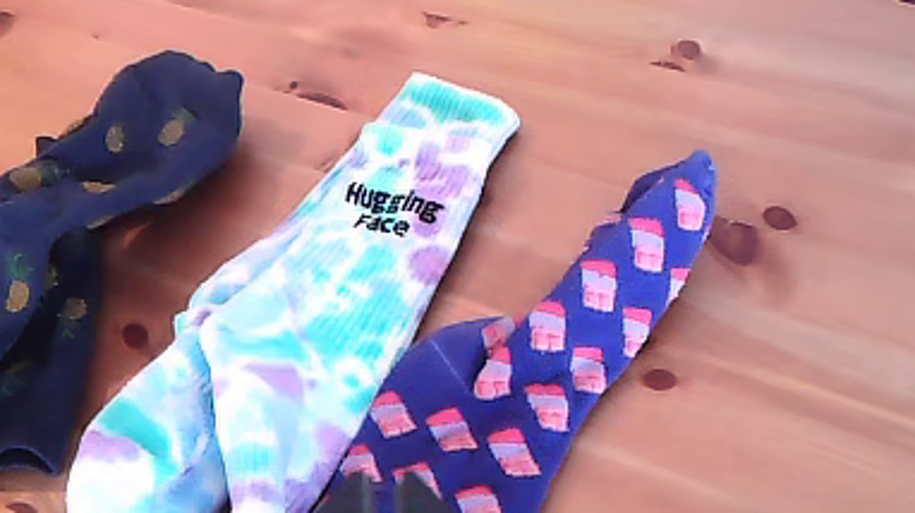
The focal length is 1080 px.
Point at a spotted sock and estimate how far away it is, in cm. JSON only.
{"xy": [480, 411], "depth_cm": 45.1}
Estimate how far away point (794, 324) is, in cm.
47.4
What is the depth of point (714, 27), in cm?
60.4
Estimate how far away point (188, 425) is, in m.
0.437
